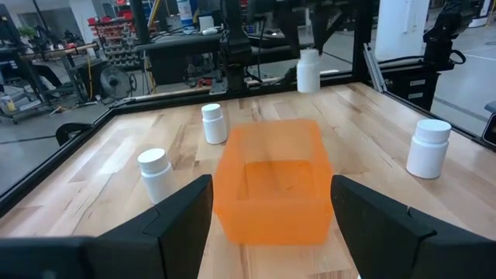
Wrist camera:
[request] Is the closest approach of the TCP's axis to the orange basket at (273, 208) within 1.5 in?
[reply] no
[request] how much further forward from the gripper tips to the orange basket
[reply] Around 4.4 in forward.
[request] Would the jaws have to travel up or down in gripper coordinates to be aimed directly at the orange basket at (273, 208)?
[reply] Shift down.
